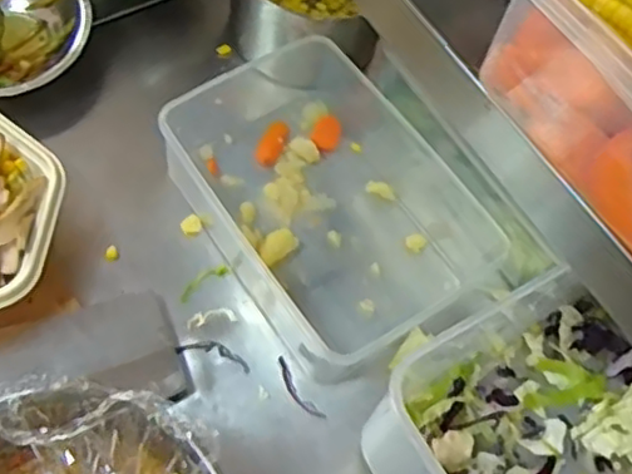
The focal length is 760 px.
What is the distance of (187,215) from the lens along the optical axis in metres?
0.680

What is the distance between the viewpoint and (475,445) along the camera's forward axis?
2.029ft

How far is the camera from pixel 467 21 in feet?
1.570

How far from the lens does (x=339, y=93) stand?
0.765 m

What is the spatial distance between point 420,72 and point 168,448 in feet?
1.799

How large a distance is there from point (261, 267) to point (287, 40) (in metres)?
0.210

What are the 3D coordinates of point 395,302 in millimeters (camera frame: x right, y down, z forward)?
(65, 54, 662)

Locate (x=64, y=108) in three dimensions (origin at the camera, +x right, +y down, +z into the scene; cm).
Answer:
(-24.7, -12.6, 71.5)

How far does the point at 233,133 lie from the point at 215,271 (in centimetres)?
14.7

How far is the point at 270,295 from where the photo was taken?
2.160 ft

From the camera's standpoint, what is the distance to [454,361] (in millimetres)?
640

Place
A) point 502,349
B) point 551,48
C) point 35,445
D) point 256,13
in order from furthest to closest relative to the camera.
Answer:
point 256,13, point 502,349, point 35,445, point 551,48

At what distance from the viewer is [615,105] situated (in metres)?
0.342

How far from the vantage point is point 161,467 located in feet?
1.484

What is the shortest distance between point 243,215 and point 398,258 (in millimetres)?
142

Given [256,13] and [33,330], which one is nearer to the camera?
[33,330]

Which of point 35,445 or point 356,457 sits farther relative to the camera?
point 356,457

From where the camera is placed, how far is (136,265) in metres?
0.647

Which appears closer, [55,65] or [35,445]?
[35,445]

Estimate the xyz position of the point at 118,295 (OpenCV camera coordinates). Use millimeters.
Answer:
(-165, 49, 625)

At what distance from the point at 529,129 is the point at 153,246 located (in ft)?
1.246

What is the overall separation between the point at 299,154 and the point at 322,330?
0.547 feet

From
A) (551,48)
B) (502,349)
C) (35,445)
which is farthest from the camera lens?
(502,349)
